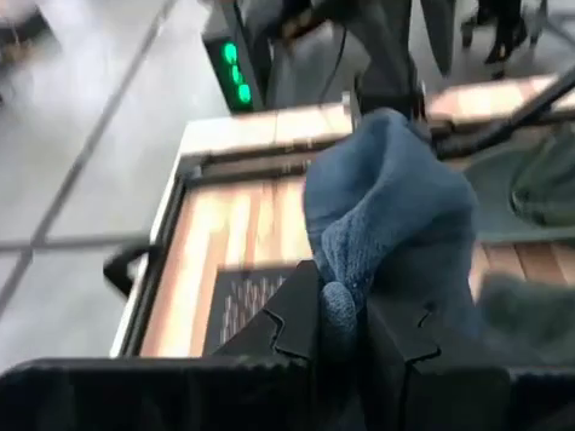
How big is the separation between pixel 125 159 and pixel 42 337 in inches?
40.80

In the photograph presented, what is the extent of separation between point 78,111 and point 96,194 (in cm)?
93.5

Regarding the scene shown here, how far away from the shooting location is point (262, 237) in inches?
23.54

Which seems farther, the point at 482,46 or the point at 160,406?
the point at 482,46

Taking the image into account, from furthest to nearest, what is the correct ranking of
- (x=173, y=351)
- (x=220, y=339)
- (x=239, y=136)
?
(x=239, y=136) → (x=173, y=351) → (x=220, y=339)

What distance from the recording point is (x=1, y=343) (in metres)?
1.613

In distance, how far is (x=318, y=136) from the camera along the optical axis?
0.700 meters

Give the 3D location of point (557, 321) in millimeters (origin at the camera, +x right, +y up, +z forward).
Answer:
(285, -112, 400)

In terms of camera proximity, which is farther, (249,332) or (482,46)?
(482,46)

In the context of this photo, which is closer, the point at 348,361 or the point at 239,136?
the point at 348,361

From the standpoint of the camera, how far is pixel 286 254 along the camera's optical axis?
1.868 feet

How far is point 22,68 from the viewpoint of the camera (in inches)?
129.99

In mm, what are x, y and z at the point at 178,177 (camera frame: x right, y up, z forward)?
(-192, 67, 698)

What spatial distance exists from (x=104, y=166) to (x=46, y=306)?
0.865 m

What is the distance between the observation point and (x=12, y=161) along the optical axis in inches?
97.05

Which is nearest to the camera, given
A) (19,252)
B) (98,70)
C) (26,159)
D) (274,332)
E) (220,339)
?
(274,332)

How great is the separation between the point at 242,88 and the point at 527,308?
1.856 m

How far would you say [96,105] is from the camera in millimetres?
2687

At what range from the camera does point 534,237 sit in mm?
463

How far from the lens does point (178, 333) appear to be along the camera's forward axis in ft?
1.741

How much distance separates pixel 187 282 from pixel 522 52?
2317mm

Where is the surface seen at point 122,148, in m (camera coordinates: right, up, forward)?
(-0.958, 0.391, 2.309)

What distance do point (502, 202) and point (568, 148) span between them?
0.386 ft
